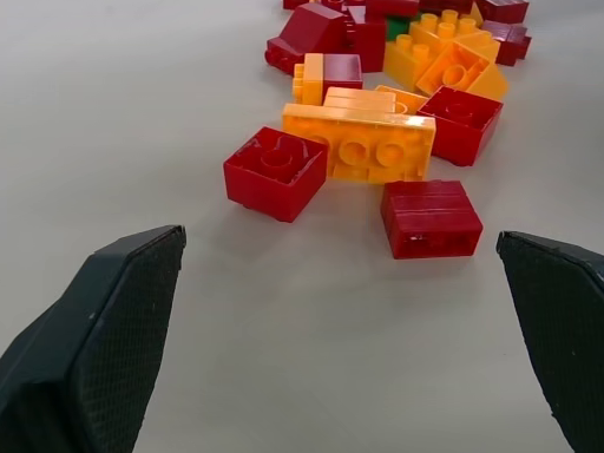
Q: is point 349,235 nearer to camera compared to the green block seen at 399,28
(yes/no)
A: yes
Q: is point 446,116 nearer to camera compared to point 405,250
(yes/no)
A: no
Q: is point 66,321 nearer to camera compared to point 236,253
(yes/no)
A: yes
